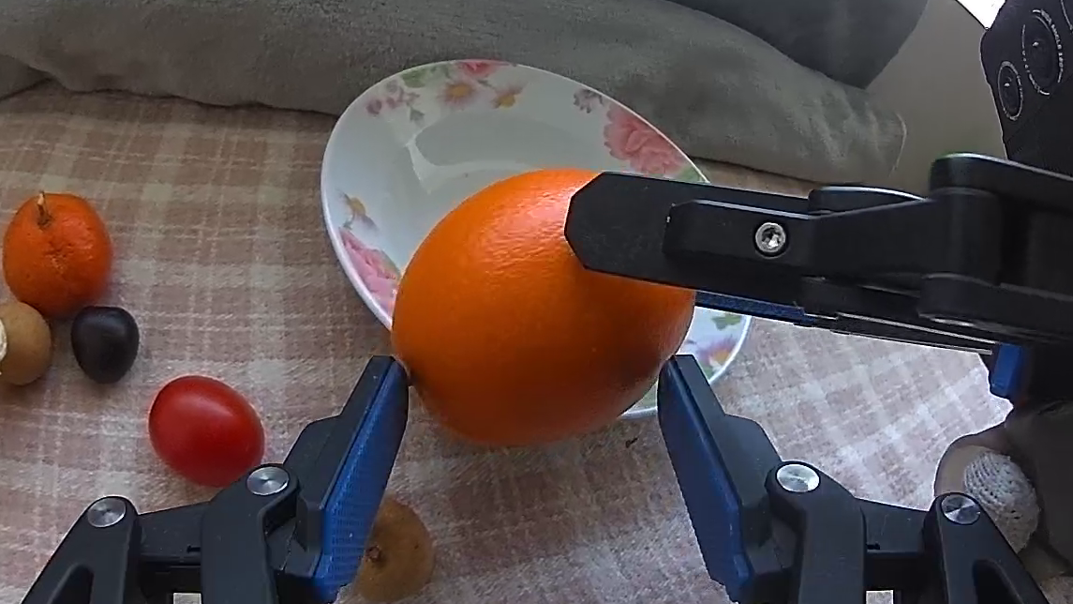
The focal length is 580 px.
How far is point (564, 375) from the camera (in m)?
0.11
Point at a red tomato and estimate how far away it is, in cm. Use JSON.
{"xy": [204, 427], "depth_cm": 12.4}
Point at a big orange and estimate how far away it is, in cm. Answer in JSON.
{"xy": [522, 347], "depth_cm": 10.3}
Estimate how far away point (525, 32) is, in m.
0.28
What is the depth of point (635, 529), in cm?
17.6
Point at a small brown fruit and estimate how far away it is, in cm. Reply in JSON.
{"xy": [396, 566], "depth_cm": 12.1}
